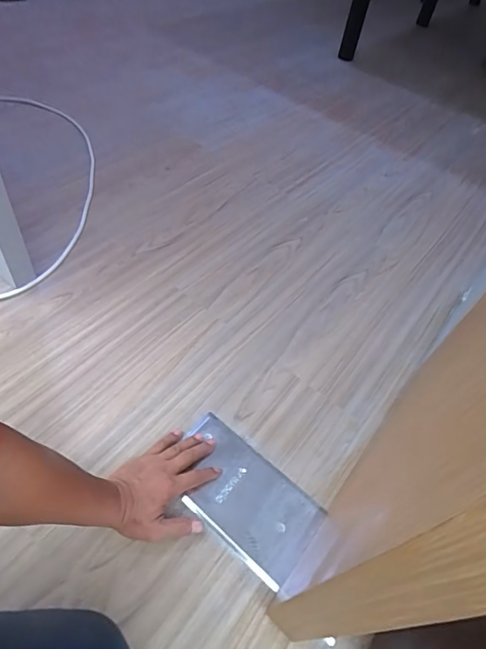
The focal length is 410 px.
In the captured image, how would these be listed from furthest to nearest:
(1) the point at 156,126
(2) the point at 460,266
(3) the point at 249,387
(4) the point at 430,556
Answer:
(1) the point at 156,126 > (2) the point at 460,266 > (3) the point at 249,387 > (4) the point at 430,556

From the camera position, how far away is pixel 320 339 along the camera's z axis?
32.27 inches

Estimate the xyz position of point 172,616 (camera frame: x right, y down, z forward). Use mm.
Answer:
(-88, 360, 539)

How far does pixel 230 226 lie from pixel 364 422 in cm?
52.9

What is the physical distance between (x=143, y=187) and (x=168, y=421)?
2.085 ft

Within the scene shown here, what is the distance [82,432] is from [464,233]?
1.033 metres

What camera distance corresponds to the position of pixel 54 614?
1.478 ft

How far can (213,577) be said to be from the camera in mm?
564

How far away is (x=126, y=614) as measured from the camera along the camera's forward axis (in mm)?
534

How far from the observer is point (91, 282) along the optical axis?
32.66 inches

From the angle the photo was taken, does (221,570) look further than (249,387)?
No

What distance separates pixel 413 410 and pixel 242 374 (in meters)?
0.298

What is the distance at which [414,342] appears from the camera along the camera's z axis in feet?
2.778

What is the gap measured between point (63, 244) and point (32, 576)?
61.9cm

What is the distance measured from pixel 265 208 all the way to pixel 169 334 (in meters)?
0.446

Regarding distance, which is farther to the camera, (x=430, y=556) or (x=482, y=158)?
(x=482, y=158)

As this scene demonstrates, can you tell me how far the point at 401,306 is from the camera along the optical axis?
0.900 meters

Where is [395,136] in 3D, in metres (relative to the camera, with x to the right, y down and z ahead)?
(0.507, -0.630, 1.344)

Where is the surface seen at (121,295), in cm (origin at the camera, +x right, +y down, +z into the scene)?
(-24.0, -5.8, 81.6)

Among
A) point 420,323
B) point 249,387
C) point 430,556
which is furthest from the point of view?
point 420,323

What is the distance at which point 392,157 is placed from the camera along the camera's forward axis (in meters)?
1.269

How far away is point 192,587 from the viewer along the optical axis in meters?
0.557

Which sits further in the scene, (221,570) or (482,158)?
(482,158)
